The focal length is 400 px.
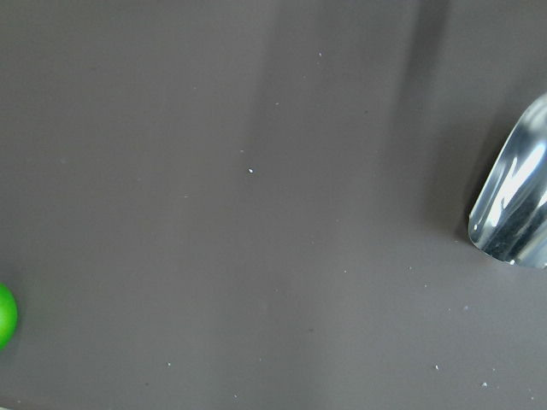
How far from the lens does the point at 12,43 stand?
384mm

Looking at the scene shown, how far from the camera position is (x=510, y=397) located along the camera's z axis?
318 millimetres

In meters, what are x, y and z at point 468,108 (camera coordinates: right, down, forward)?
(0.163, -0.080, 0.331)

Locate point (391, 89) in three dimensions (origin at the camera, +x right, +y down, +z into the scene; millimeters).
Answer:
(100, -98, 339)

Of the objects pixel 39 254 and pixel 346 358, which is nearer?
pixel 346 358

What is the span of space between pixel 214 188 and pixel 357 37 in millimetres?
183

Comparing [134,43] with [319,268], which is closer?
[319,268]

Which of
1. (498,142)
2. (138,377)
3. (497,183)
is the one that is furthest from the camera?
(138,377)

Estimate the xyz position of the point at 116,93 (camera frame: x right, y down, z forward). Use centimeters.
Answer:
(-14.7, -10.3, 36.9)

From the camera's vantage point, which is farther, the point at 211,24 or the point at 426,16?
the point at 211,24

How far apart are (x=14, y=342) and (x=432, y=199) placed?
0.40 m

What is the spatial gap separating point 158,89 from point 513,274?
1.133 ft

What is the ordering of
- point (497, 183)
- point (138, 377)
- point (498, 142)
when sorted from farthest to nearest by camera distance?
point (138, 377), point (498, 142), point (497, 183)

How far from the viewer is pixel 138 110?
365mm

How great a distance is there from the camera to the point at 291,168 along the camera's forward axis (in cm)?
34.7

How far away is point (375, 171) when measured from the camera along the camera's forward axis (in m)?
0.34

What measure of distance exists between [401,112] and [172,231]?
8.91 inches

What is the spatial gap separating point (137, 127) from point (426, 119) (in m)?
0.26

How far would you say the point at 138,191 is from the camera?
0.36 metres

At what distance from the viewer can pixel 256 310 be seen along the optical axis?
1.133 ft

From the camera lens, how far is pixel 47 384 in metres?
0.37

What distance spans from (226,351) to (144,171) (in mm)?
178

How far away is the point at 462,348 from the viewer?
1.064ft
